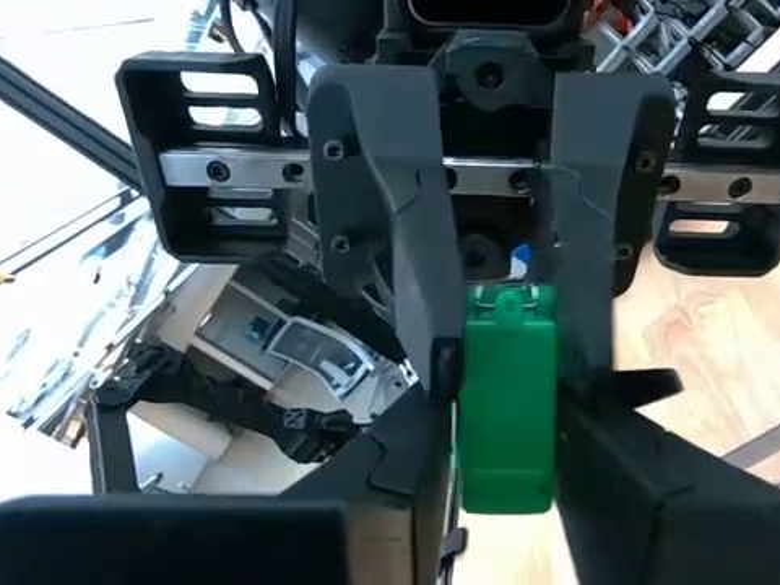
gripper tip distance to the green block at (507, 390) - 21 millimeters
